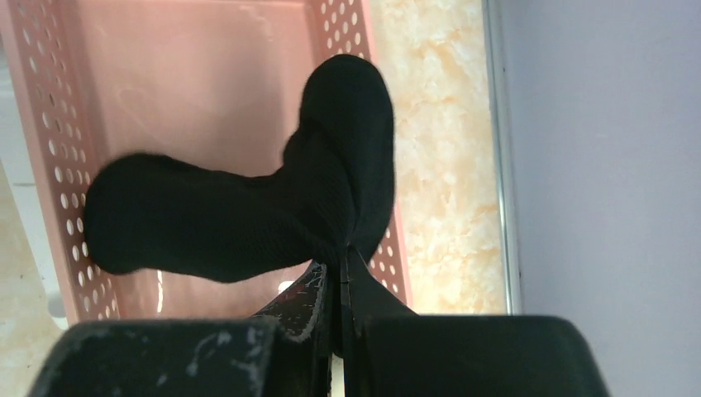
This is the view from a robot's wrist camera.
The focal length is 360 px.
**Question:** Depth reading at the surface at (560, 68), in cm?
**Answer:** 41.4 centimeters

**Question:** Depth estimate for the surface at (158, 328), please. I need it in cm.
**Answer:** 3.3 centimeters

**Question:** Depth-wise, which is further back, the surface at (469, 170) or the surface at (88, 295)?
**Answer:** the surface at (469, 170)

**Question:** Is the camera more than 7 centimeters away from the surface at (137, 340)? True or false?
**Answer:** false

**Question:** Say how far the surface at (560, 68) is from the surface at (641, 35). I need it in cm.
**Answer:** 8.2 centimeters

